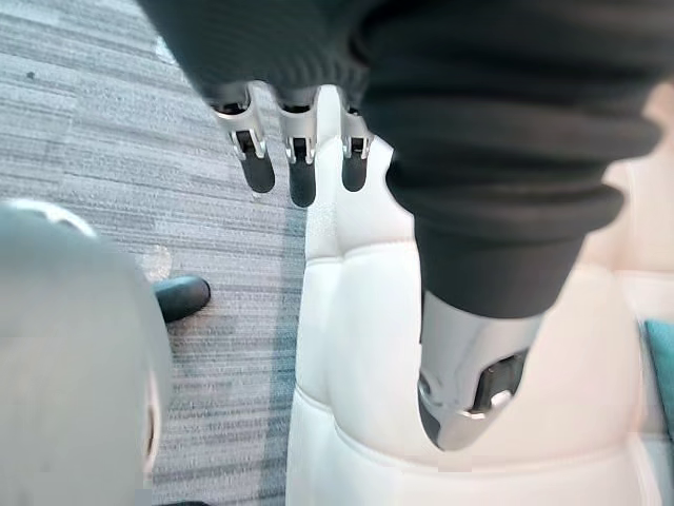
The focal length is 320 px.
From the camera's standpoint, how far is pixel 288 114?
0.455 ft

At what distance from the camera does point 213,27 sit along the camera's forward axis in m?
0.06

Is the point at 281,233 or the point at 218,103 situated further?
the point at 281,233

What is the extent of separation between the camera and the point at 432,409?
0.09 metres

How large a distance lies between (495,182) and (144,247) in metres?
0.63

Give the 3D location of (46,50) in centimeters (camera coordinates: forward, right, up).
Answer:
(56.0, -52.6, 37.1)

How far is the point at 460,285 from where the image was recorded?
2.60 inches

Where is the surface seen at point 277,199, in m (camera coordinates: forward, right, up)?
(0.663, -0.140, 0.127)

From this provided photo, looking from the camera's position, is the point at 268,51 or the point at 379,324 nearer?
the point at 268,51

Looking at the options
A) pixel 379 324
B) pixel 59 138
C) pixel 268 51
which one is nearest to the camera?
pixel 268 51

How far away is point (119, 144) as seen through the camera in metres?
0.58

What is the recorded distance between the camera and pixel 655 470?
34.8 centimetres

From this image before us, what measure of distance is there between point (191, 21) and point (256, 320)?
0.59 metres

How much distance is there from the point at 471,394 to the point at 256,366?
58.0 cm

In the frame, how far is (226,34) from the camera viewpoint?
65 millimetres

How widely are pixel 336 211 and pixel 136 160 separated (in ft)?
1.37

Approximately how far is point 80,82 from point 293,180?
0.65 metres

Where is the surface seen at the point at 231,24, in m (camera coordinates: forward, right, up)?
(0.063, -0.022, 0.046)

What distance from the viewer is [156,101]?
609 mm

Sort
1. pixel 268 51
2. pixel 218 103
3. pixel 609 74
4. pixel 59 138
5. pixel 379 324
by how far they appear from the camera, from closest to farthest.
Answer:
1. pixel 609 74
2. pixel 268 51
3. pixel 218 103
4. pixel 379 324
5. pixel 59 138

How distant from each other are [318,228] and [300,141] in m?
0.33

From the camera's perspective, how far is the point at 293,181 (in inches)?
7.17

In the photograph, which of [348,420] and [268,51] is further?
[348,420]
